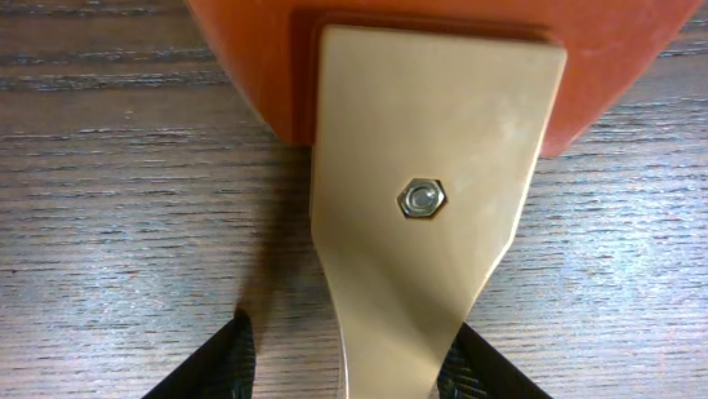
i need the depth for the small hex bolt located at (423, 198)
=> 6.4 cm
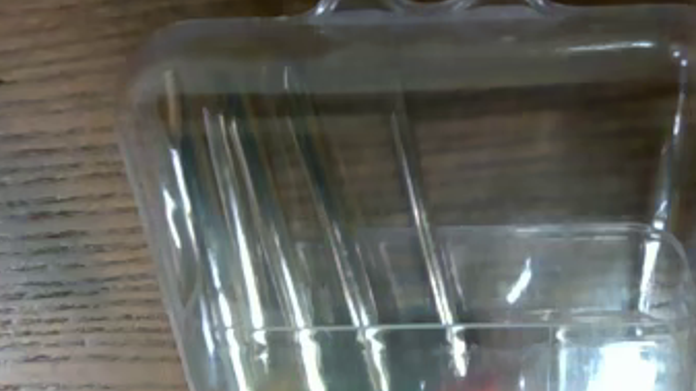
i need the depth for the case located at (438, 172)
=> 9.4 cm
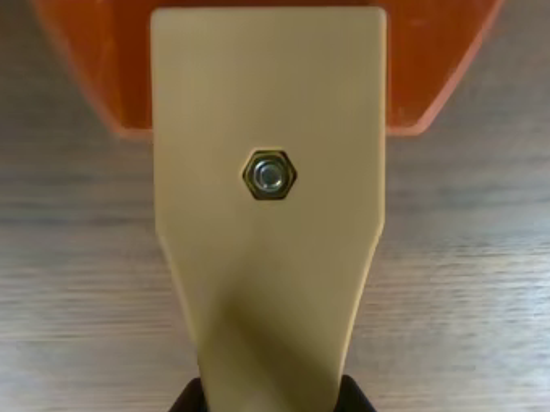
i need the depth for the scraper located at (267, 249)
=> 7.5 cm
